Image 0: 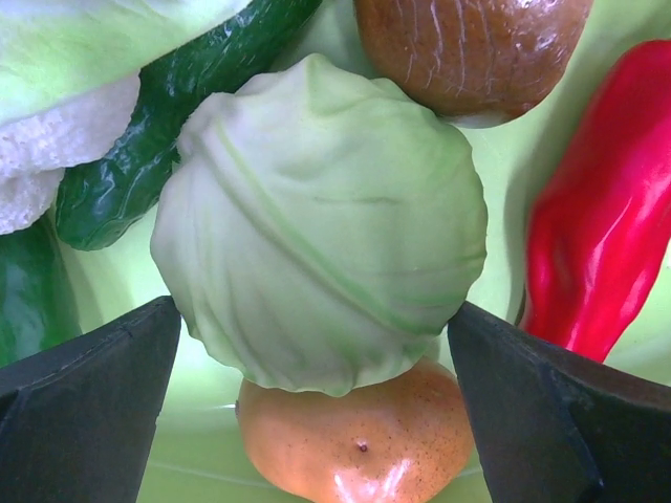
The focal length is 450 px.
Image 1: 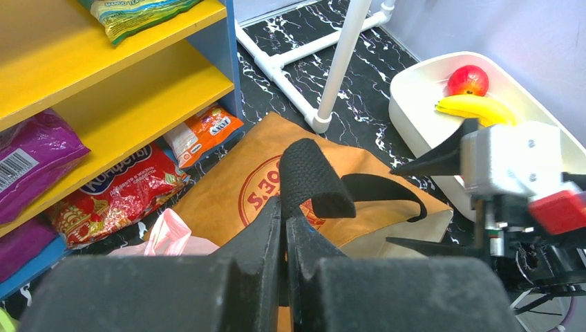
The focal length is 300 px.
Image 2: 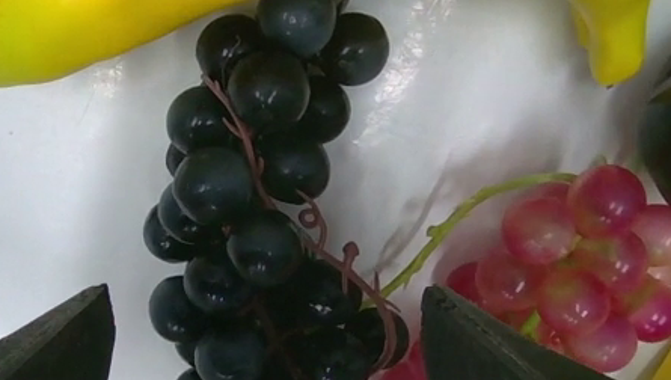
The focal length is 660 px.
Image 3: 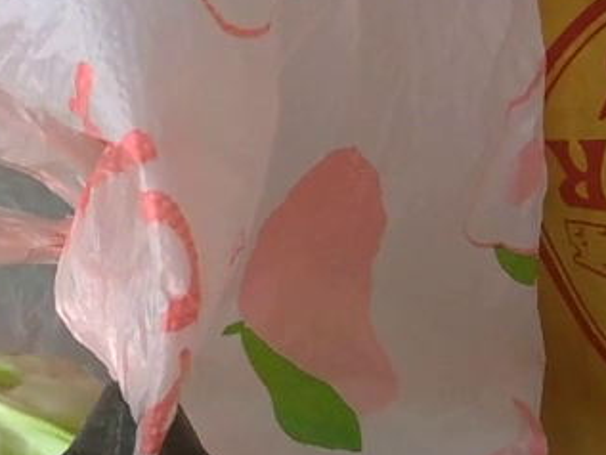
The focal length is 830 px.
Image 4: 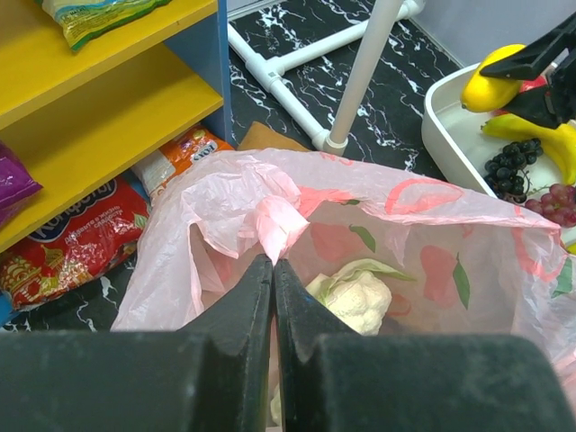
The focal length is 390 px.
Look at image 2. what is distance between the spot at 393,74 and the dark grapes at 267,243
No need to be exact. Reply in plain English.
The distance separating the spot at 393,74 and the dark grapes at 267,243 is roughly 7 centimetres.
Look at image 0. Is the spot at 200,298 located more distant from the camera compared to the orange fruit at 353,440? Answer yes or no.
No
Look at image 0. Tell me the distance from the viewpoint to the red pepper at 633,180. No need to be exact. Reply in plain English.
The distance between the lens and the red pepper at 633,180 is 15 centimetres.
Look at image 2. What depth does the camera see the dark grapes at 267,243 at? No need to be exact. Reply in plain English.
The dark grapes at 267,243 lie at roughly 15 centimetres from the camera.
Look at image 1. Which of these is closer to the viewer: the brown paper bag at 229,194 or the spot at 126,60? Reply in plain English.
Of the brown paper bag at 229,194 and the spot at 126,60, the one in front from the camera's view is the spot at 126,60.
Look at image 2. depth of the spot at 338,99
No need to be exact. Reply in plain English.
The camera is separated from the spot at 338,99 by 16 centimetres.
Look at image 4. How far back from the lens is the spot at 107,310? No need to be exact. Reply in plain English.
The distance from the camera to the spot at 107,310 comes out to 49 centimetres.
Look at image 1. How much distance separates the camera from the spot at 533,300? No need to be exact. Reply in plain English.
The range from the camera to the spot at 533,300 is 49 centimetres.
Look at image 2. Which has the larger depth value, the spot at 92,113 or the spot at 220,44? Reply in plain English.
Of the spot at 92,113 and the spot at 220,44, the one farther from the camera is the spot at 92,113.
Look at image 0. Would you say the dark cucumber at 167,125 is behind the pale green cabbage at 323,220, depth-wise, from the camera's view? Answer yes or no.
Yes
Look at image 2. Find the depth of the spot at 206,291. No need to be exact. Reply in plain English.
The spot at 206,291 lies at roughly 16 centimetres from the camera.
